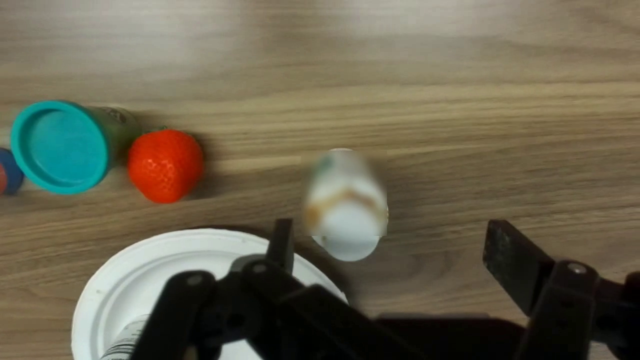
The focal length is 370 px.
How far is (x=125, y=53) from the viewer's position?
23.5 cm

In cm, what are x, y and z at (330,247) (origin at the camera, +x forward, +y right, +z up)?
(16.5, 0.4, -2.9)

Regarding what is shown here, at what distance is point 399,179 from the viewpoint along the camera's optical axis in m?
0.257

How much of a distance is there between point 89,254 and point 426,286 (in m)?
0.254

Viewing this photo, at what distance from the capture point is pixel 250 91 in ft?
0.790

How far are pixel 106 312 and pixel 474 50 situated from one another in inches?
12.39

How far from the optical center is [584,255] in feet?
0.892

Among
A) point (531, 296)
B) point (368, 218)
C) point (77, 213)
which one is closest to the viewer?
point (531, 296)

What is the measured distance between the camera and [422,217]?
26.4 cm

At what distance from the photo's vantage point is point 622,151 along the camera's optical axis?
0.250 m

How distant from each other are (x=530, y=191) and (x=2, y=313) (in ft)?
1.344

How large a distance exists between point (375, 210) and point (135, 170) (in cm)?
14.3

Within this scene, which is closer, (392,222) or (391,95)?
(391,95)

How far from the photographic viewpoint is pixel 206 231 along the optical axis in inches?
9.64

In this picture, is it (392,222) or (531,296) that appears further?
(392,222)

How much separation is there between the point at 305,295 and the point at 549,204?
0.235 m

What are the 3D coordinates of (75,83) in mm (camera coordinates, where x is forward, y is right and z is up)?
(240, -161, 65)

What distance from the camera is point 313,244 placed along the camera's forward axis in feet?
0.888

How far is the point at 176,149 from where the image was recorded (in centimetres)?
21.6

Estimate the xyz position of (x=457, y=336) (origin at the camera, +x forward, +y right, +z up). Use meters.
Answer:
(0.089, 0.033, -0.037)

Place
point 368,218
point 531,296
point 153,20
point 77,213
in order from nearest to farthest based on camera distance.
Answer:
point 531,296, point 368,218, point 153,20, point 77,213

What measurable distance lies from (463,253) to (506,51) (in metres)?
0.142

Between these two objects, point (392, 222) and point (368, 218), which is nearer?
point (368, 218)
